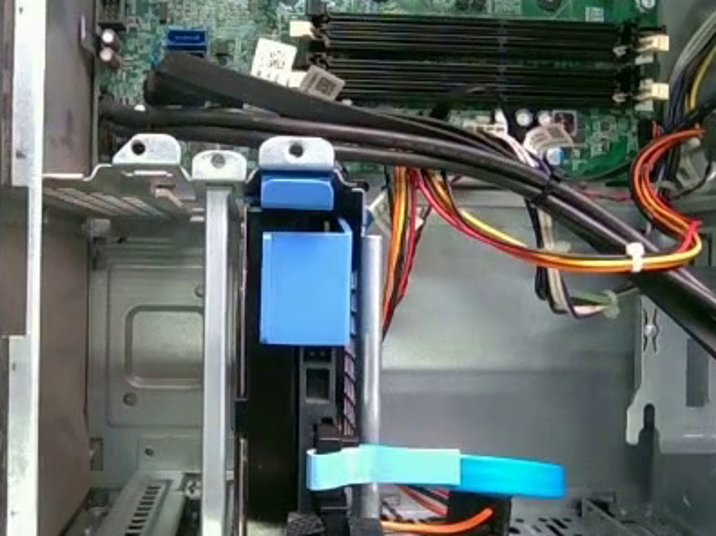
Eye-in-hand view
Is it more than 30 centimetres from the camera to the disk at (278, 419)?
no

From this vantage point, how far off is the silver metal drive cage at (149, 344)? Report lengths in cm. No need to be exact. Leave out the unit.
31

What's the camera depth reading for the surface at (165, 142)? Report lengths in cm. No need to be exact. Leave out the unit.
16

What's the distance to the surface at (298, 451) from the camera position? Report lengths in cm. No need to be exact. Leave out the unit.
17

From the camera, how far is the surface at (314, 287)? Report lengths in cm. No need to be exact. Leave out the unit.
17

